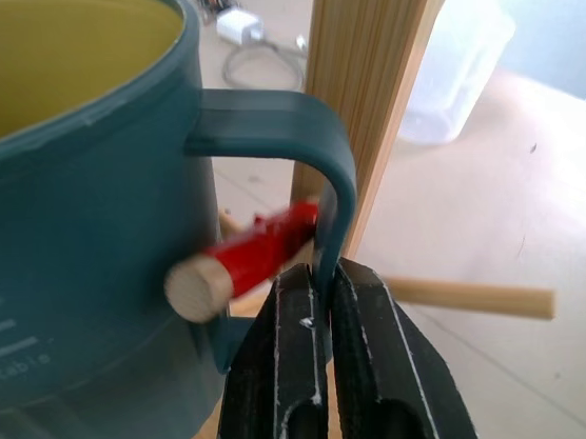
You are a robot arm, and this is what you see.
Give me the depth of the spot at (519, 110). (in metres)
About 0.515 m from the camera.
What distance is the red-marked peg near (260, 255) from the camera at, in metres?
Roughly 0.081 m from the viewpoint.
What depth would a depth sensor at the camera report for the spot at (198, 314), in metres?
Around 0.073 m.
What's the depth of the spot at (285, 57) in this frame, in metres?
Close to 0.511 m.
How far from the camera would you say the spot at (346, 331) is, in metres?
Approximately 0.072 m.
Quick one: depth of the spot at (171, 211), in metres?
The depth is 0.074 m.
